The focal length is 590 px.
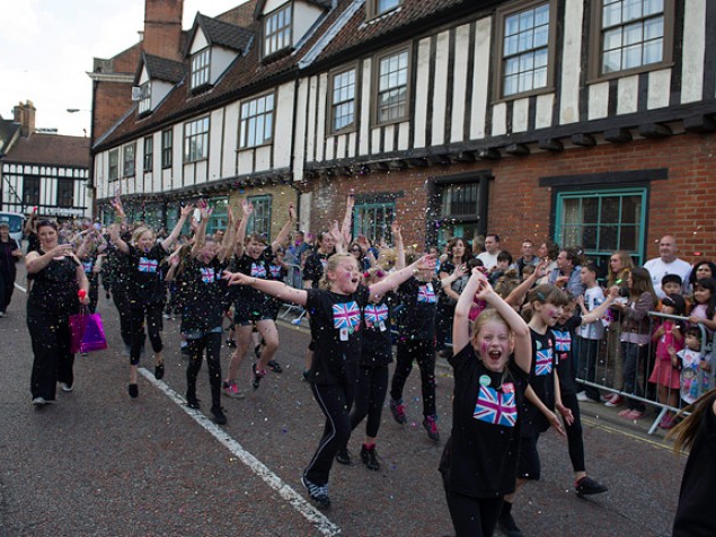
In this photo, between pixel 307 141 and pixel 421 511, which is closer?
pixel 421 511

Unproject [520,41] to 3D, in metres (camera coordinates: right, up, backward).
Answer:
(3.00, 4.20, -10.94)

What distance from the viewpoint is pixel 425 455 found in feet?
16.9

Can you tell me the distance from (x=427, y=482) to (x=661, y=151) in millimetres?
6997

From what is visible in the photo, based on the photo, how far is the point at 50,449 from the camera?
4.93 metres

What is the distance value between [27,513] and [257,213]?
51.1ft

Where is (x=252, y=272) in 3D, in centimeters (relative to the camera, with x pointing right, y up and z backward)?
(-134, -5, -742)

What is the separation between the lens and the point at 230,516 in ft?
12.6

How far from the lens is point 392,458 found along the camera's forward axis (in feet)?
16.6

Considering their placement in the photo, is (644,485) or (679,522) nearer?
(679,522)

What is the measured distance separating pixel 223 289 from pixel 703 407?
18.1 feet

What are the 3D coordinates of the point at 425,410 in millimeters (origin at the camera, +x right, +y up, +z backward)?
(643, -1346, -5616)

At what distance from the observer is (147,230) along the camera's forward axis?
7.05 meters

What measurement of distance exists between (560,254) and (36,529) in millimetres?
7104

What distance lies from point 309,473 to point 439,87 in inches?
396

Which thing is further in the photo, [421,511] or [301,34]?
[301,34]

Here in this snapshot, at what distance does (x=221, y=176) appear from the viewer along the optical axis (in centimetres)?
2051

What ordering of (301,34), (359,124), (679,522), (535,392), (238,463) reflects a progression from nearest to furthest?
(679,522) < (535,392) < (238,463) < (359,124) < (301,34)

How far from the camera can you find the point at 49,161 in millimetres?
55319

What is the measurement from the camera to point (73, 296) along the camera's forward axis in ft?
20.8

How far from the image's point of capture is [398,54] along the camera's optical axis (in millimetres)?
13495

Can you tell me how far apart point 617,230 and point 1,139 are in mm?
64657

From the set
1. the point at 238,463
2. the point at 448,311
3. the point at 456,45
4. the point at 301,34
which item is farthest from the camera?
the point at 301,34
